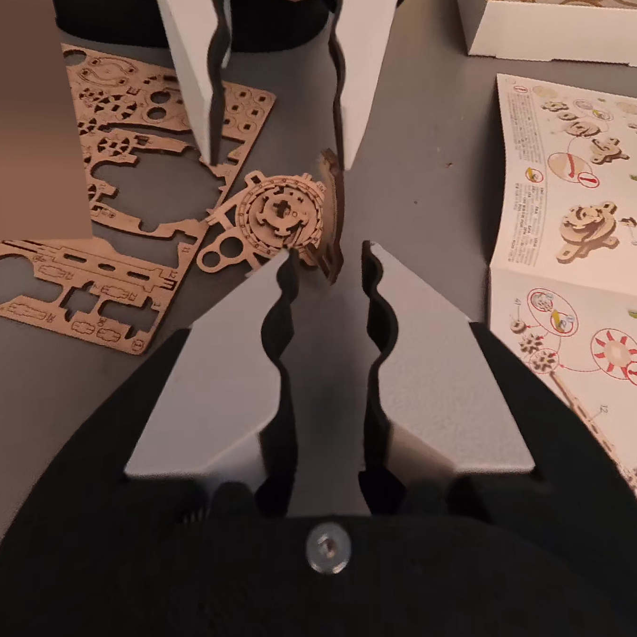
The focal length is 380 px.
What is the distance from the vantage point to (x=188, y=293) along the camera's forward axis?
0.17 meters

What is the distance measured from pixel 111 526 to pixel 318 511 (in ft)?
0.32

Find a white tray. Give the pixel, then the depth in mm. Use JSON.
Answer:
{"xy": [592, 35], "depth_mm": 213}

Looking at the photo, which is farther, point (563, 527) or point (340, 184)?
point (340, 184)

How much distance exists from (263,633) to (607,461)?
0.06 metres

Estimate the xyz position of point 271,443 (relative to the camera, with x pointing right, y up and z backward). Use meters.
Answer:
(-0.008, -0.022, -0.074)

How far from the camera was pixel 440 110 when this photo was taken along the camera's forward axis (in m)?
0.21

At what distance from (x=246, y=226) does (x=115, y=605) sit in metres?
0.15

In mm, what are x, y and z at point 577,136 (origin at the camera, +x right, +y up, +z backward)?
(143, 101, -193)

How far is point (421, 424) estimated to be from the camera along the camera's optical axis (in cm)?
7.2

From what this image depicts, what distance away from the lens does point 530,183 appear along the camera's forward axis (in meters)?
0.18

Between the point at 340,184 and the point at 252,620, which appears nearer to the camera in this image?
the point at 252,620

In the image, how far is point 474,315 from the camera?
0.17m

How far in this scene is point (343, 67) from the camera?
5.36 inches

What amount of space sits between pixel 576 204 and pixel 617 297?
4.7cm

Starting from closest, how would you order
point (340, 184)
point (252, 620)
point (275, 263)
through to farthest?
point (252, 620) → point (275, 263) → point (340, 184)

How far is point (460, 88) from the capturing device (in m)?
0.22

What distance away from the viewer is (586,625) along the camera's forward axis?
0.05 metres
